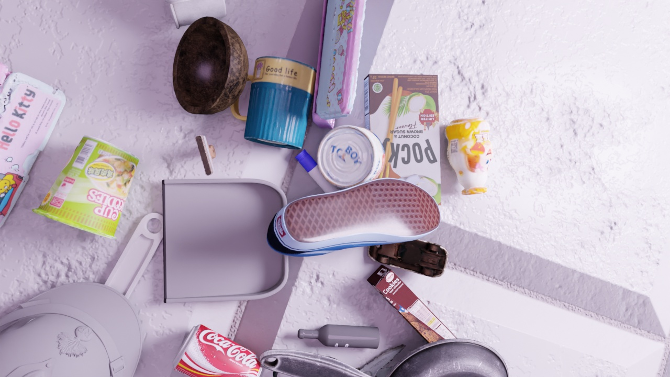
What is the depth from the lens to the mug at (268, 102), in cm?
64.3
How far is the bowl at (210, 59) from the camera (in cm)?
62.2
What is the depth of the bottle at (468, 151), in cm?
68.9
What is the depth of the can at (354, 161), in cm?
65.2
